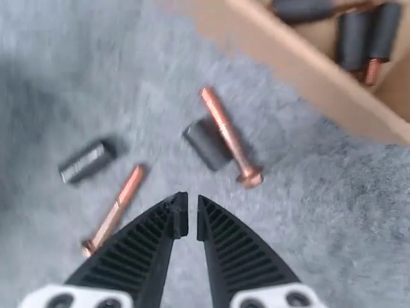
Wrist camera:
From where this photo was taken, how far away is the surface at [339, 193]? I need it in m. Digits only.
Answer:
0.218
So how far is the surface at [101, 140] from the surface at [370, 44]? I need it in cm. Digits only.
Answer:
18.4
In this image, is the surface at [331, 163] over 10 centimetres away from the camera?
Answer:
Yes
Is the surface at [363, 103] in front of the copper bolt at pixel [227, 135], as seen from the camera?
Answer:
Yes
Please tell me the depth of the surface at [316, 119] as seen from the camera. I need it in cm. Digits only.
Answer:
20.6
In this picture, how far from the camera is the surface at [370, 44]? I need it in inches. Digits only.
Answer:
7.3
